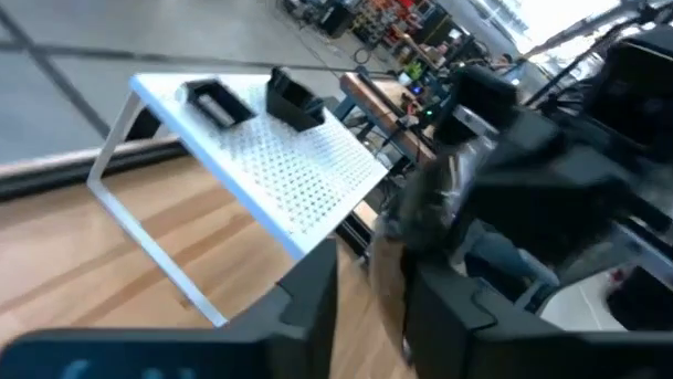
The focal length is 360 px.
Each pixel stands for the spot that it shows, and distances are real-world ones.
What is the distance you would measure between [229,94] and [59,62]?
6.193ft

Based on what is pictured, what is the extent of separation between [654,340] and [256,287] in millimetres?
456

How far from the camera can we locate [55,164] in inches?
14.68

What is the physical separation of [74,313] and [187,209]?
0.608 feet

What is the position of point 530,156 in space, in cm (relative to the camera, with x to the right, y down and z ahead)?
(10.0, -1.7, 18.2)

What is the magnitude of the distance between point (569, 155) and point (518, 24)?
4911 mm

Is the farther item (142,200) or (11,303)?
(142,200)

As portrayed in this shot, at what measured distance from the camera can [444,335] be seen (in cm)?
6.8

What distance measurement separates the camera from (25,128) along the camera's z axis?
4.499ft

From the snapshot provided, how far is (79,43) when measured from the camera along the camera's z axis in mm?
1926

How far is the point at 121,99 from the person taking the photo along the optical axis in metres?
1.827

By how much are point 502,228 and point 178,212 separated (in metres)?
0.398

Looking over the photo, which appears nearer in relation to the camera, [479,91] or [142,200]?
[479,91]

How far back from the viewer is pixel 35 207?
1.139 ft

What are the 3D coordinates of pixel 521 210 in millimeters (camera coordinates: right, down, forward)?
(93, 11, 180)

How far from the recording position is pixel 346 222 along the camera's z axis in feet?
2.225

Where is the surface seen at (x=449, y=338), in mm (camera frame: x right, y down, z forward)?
(21, 28, 67)

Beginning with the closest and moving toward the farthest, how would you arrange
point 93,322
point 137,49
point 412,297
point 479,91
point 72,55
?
point 412,297, point 479,91, point 93,322, point 72,55, point 137,49

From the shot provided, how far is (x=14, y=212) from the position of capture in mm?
331

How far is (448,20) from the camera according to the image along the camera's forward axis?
457.2 cm

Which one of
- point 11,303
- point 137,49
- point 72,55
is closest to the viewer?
point 11,303

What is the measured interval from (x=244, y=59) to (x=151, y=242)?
313.5cm

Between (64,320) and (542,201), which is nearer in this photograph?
(542,201)
